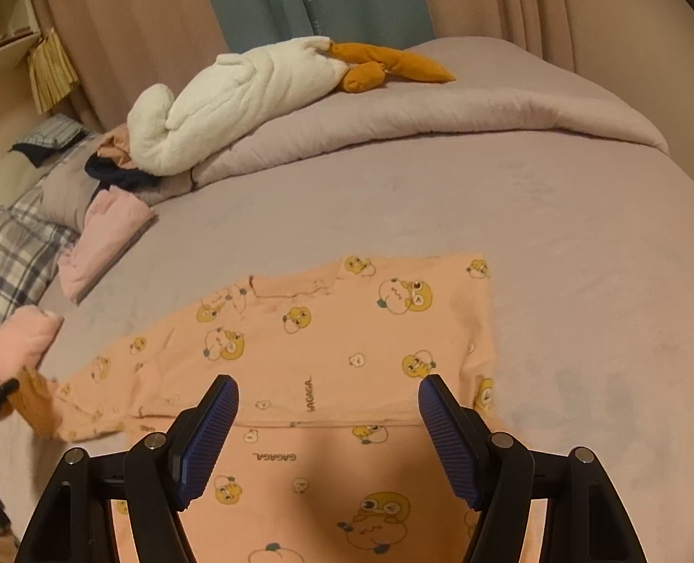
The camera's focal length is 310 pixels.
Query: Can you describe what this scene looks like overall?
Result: A bed with a grey-lilac cover has a peach printed top spread out on it, with a two-jawed black gripper in front. A white plush toy with orange parts lies near a folded-back duvet, and pink and plaid fabrics are on the left. Curtains hang behind the bed.
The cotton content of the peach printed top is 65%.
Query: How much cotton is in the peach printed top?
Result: 65% cotton.
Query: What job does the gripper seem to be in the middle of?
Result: It seems to be folding a peach top with a cartoon print on a bed.
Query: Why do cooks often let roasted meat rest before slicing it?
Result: Resting helps the meat keep more of its juices when it is cut.
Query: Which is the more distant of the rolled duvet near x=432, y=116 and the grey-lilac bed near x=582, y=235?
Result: the rolled duvet
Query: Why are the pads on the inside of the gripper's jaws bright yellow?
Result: The pads aren't yellow; they are a dark blue-purple.
